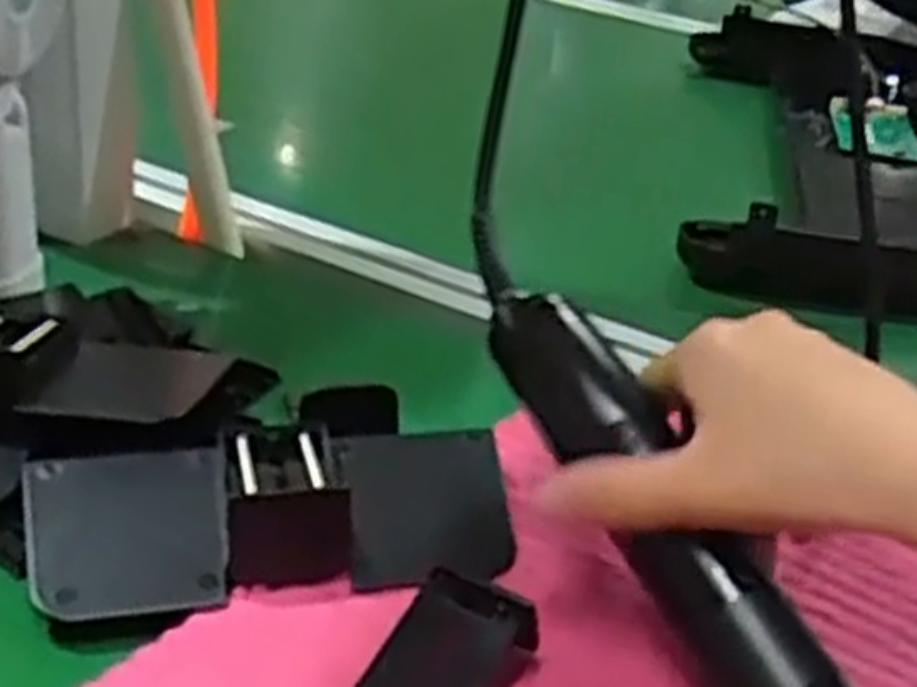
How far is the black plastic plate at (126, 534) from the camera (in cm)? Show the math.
Endpoints: (23, 532), (228, 532)
Physical span ≈ 6.9 cm
Span in pixels = 228 - 23 = 205 px
Focal length ≈ 1300 px
Distance from the camera = focal length × physical span / span in pixels = 1300 × 6.9 / 205 = 43.8 cm
